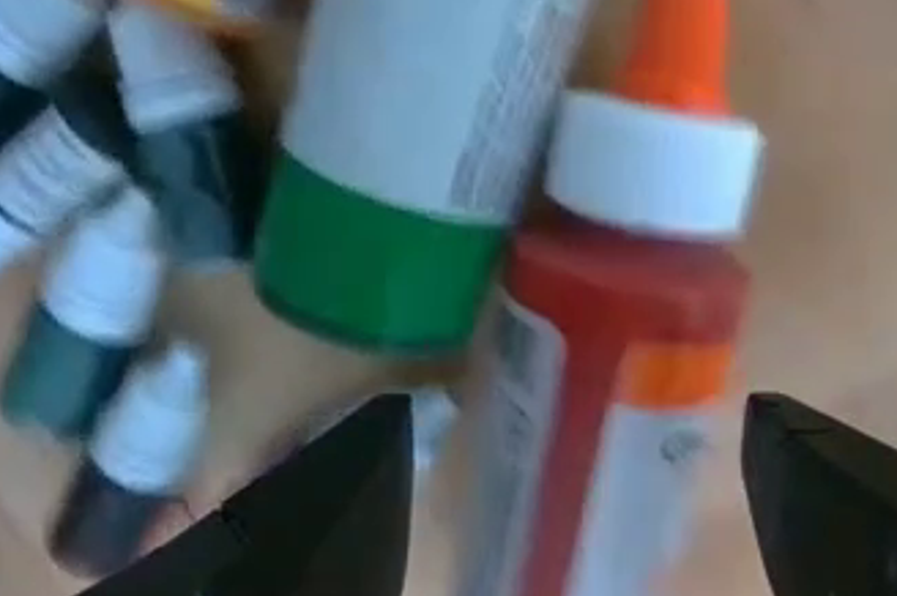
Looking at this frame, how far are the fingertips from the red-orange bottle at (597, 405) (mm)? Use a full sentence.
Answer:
Distance from the claw tips to the red-orange bottle is estimated at 8 millimeters.
